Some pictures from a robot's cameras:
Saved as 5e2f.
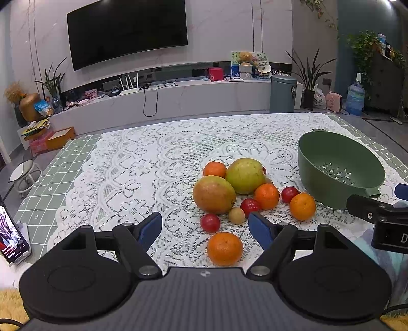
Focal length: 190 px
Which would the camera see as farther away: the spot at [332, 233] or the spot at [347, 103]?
The more distant is the spot at [347, 103].

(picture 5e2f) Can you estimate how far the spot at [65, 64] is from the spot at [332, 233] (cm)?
About 242 centimetres apart.

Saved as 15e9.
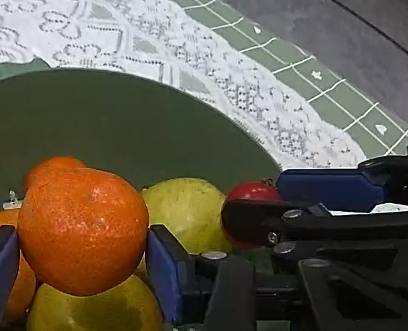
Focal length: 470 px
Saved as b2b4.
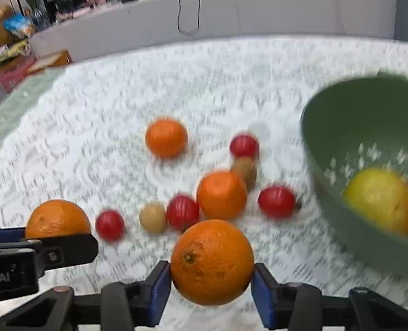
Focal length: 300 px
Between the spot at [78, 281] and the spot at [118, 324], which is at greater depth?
It would be the spot at [78, 281].

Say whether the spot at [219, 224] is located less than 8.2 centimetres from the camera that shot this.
No

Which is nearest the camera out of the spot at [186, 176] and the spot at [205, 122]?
It's the spot at [186, 176].

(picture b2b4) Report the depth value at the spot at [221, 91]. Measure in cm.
43 centimetres from the camera.

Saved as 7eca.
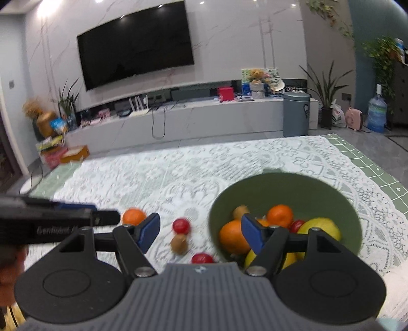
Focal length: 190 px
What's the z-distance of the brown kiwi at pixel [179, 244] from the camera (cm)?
Roughly 27 centimetres from the viewpoint.

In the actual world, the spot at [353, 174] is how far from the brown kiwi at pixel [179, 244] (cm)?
Around 44 centimetres.

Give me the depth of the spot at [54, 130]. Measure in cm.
It's 182 centimetres away.

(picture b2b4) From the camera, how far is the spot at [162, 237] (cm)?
The spot at [162, 237] sits about 26 centimetres away.

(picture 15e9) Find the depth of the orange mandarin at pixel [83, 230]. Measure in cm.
13 centimetres or so.

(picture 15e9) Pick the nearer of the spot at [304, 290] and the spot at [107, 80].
the spot at [304, 290]

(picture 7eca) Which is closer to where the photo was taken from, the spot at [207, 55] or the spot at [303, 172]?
The spot at [303, 172] sits closer.

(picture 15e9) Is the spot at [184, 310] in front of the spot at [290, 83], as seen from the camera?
Yes

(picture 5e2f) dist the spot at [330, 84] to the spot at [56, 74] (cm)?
That's roughly 344 centimetres.

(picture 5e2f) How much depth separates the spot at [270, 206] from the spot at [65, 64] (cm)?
The spot at [65, 64] sits 113 centimetres further back.

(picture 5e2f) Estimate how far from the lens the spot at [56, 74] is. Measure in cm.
146 centimetres from the camera.

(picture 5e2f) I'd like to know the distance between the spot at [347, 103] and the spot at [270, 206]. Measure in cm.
Straight line: 260 centimetres.

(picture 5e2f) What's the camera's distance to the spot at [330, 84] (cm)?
Maybe 198 centimetres.

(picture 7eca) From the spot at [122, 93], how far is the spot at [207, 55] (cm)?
~97 centimetres

